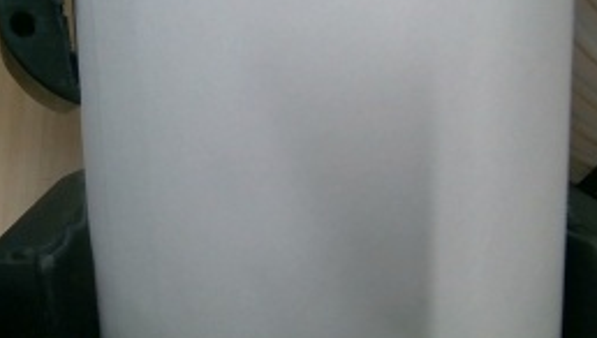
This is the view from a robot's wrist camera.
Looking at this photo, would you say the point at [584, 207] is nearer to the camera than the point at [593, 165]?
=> Yep.
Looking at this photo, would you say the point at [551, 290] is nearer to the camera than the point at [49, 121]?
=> Yep.
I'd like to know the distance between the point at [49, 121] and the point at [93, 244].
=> About 19.4cm.
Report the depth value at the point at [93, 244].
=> About 7.0cm.
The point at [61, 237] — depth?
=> About 6.7cm.
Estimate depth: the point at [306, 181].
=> About 5.5cm.
